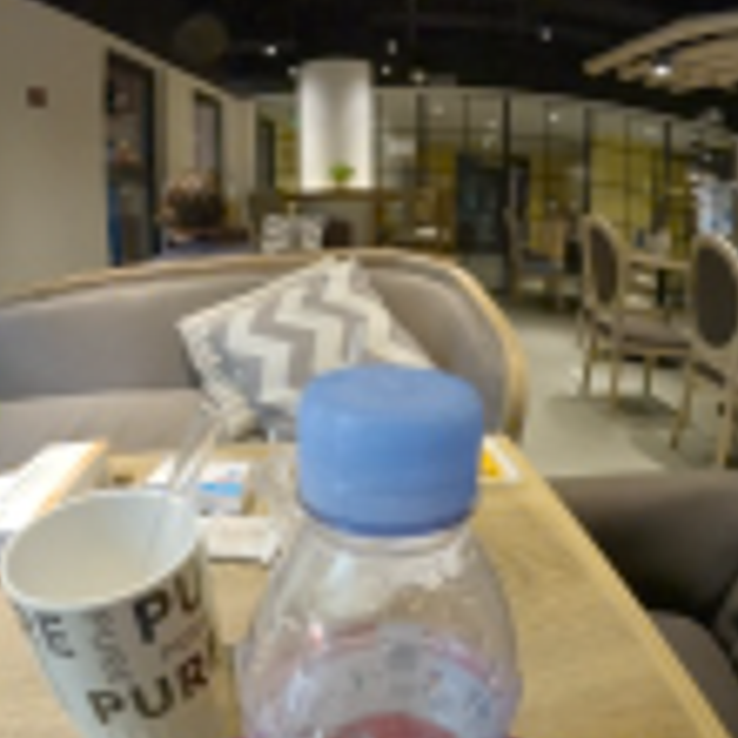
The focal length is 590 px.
depth check: the spot at pixel (164, 63) beyond the spot at pixel (379, 613)?
Options: No | Yes
Yes
Tell me the distance from the viewpoint to the spot at pixel (499, 184).
Options: 3.13 m | 5.93 m
5.93 m
Find the distance between the spot at pixel (379, 613) and the spot at pixel (634, 137).
Options: 3.73 m | 6.84 m
6.84 m
For this photo, is the spot at pixel (580, 412) or the spot at pixel (573, 150) closer to the camera?
Options: the spot at pixel (580, 412) | the spot at pixel (573, 150)
the spot at pixel (580, 412)
